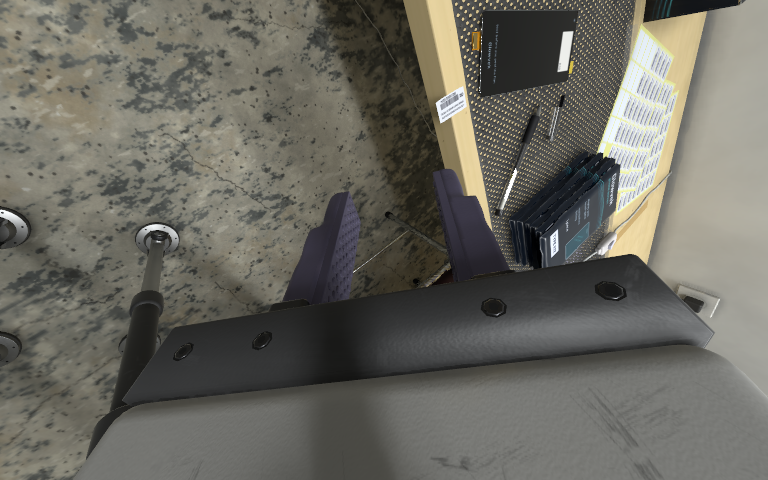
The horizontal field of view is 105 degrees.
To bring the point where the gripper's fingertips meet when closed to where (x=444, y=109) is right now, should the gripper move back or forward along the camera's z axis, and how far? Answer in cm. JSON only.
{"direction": "forward", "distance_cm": 13.3}

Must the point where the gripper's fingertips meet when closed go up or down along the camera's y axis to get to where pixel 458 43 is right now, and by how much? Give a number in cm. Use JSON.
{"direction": "up", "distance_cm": 15.6}

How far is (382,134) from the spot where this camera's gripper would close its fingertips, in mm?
1018

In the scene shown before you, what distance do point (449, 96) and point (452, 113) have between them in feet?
0.053

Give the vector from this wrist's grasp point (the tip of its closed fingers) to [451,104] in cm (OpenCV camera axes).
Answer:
(6.0, -11.0, 13.6)

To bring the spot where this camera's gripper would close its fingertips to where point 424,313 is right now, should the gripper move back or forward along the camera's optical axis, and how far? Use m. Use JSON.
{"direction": "back", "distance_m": 0.090}

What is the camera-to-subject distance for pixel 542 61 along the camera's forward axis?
0.330 m

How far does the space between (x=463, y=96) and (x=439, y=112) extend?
34 mm

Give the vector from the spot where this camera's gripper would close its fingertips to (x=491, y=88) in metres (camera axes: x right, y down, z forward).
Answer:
(0.104, -0.133, 0.151)

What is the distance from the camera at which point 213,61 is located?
76.3 cm

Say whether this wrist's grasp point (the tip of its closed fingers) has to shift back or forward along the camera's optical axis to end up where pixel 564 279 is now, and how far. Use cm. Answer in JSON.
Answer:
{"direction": "back", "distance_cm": 9.2}

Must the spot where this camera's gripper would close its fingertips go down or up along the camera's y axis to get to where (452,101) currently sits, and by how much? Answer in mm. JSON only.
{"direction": "up", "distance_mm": 112}

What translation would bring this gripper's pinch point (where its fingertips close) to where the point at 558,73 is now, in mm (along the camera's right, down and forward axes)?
(201, -176, 201)

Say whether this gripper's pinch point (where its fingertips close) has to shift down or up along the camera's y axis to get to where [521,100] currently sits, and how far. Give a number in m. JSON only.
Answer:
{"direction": "up", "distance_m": 0.138}

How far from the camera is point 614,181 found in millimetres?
426

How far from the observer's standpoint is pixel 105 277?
79.3 centimetres

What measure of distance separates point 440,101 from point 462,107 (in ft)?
0.101

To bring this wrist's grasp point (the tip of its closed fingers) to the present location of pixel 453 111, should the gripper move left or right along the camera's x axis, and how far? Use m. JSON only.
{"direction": "right", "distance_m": 0.063}

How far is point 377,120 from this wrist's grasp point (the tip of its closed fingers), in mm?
1006

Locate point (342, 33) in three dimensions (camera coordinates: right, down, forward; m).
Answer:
(-0.127, -0.631, 0.908)
